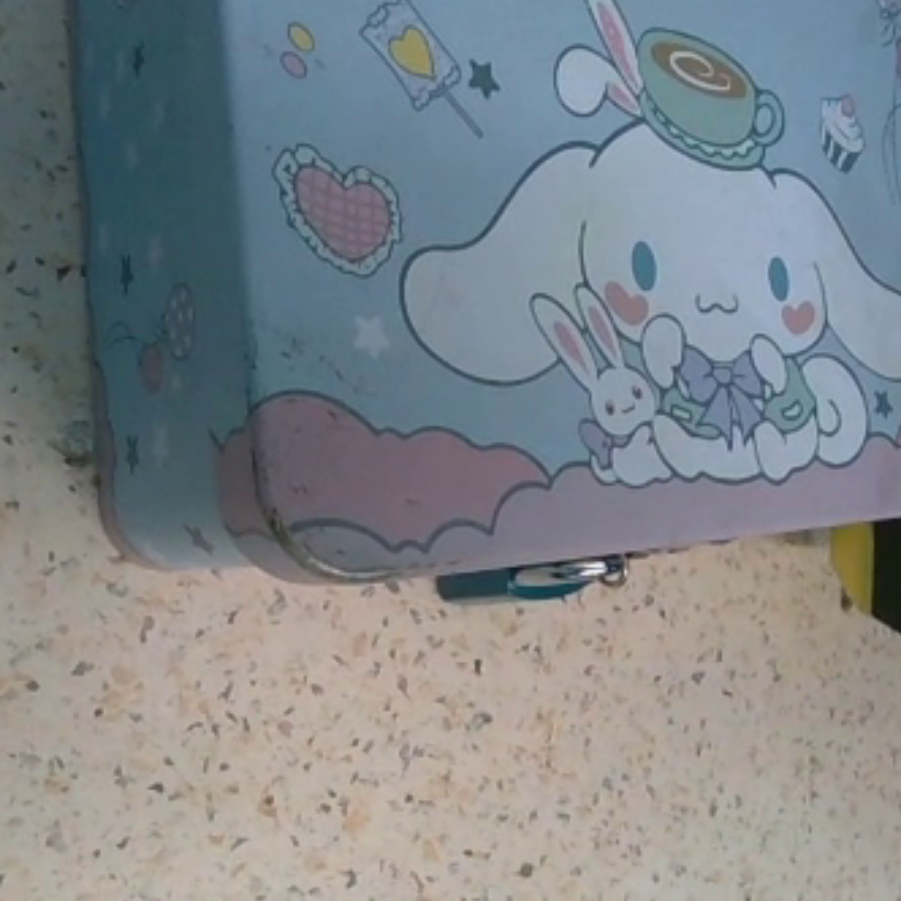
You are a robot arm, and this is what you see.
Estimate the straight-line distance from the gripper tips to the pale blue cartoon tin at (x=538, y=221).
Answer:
About 4.0 in
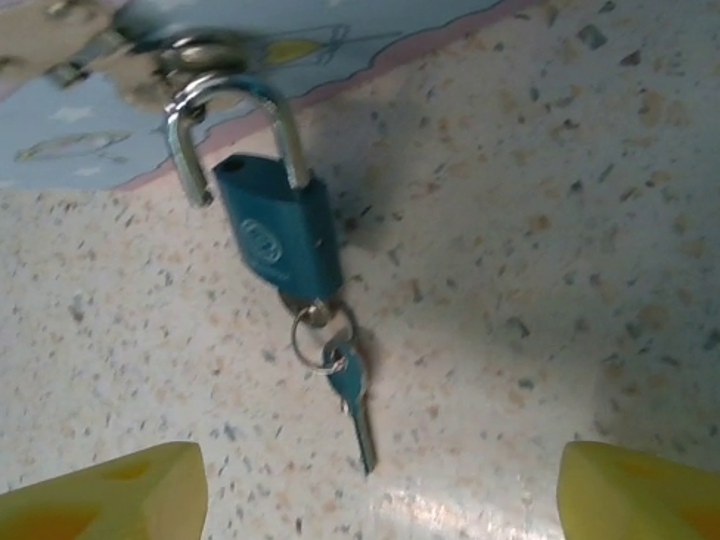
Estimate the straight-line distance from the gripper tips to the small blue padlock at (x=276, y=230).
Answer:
About 1.8 in
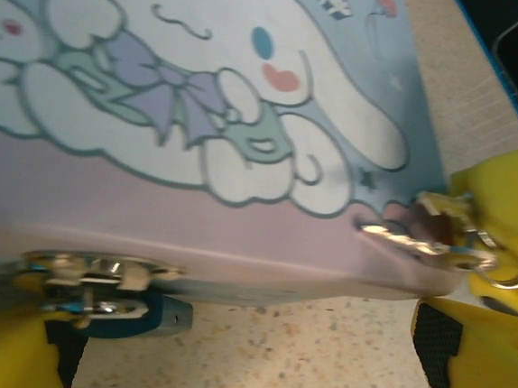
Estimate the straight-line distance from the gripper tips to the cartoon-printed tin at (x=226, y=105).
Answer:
About 2.3 in
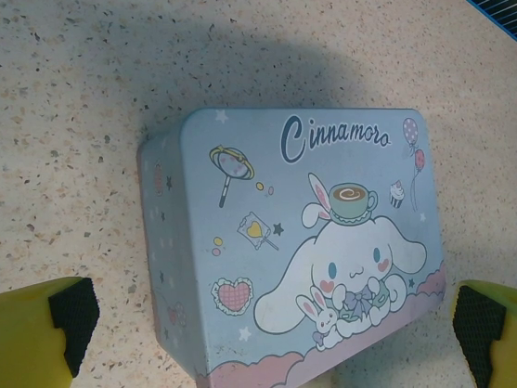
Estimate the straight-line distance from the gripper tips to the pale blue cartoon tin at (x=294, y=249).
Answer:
About 3.1 in
